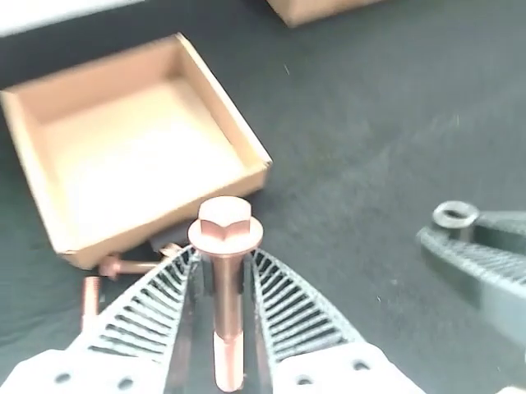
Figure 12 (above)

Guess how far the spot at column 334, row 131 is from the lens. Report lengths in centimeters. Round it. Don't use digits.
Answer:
Thirty-eight centimetres.
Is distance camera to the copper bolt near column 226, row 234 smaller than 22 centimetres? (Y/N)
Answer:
Y.
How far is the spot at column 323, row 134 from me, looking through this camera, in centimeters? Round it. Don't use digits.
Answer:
Thirty-eight centimetres.
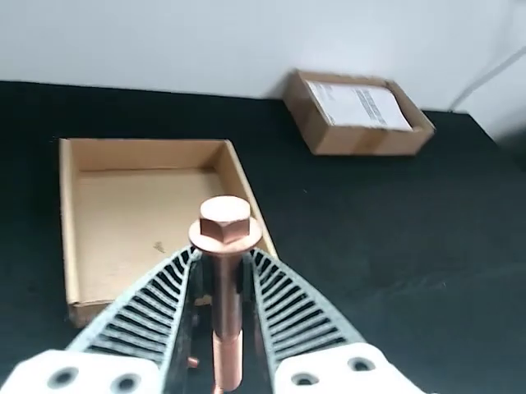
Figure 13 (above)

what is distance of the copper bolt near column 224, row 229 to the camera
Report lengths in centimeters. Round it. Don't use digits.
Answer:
Eleven centimetres.
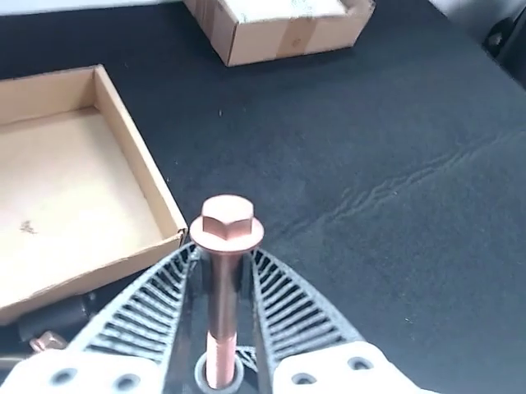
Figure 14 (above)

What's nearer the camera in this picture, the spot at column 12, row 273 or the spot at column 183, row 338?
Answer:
The spot at column 183, row 338.
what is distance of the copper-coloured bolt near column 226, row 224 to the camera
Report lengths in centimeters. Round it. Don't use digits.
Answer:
Eleven centimetres.
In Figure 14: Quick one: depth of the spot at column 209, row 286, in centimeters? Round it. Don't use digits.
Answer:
Twelve centimetres.
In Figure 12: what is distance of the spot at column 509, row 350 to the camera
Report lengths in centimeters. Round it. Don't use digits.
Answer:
Twenty-nine centimetres.
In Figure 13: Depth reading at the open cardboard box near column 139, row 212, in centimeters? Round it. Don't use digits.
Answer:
Thirty-three centimetres.
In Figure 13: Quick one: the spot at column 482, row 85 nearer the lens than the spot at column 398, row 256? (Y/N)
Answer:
N.
